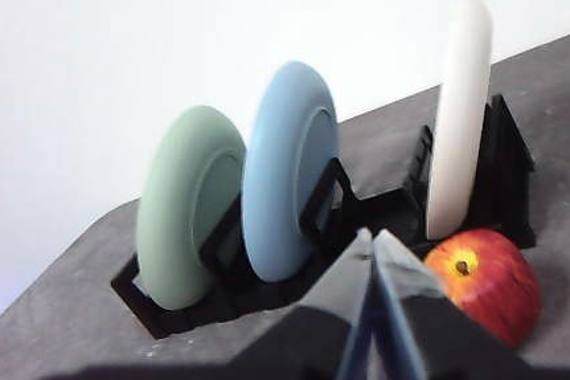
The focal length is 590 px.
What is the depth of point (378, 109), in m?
0.882
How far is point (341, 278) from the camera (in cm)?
10.6
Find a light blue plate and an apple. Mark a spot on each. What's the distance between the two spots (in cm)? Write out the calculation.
Light blue plate: pixel (294, 131), depth ≈ 46.3 cm
Apple: pixel (488, 280), depth ≈ 35.3 cm
Offset in the image plane ≈ 15.7 cm
Depth offset = 46.3 − 35.3 = 11.0 cm
Distance = √(offset in the image plane² + depth offset²) = √(15.7² + 11.0²) = 19.2 cm
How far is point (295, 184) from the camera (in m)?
0.472
